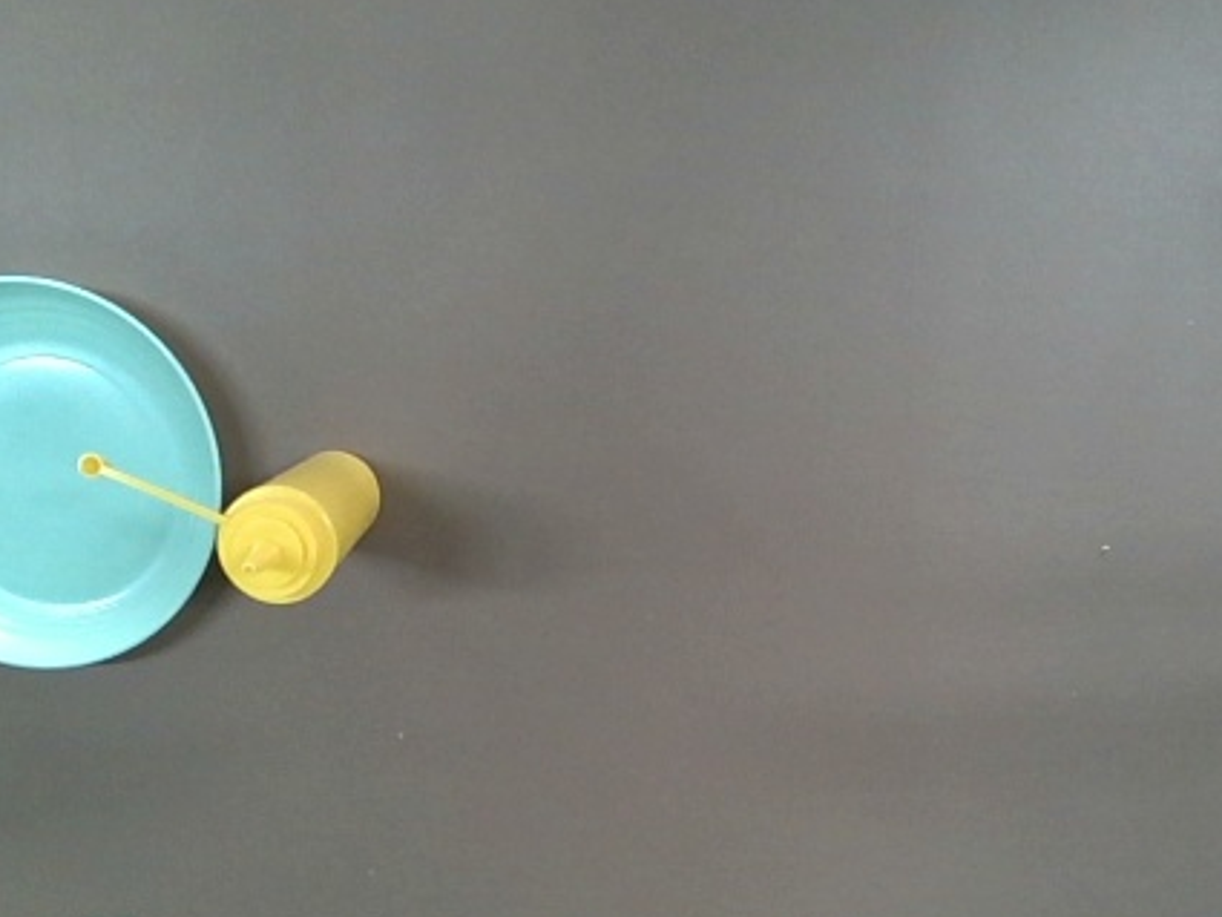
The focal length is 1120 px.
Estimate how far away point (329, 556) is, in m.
0.444
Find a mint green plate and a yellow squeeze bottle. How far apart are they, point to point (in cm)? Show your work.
Mint green plate: pixel (33, 564), depth ~ 58.3 cm
Yellow squeeze bottle: pixel (294, 527), depth ~ 43.1 cm
Difference across the image ~ 17.4 cm
Depth difference = 58.3 - 43.1 = 15.2 cm
Straight-line distance = sqrt(difference across the image**2 + depth difference**2) = sqrt(17.4**2 + 15.2**2) = 23.1 cm
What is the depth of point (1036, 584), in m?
0.572
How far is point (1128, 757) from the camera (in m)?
0.588
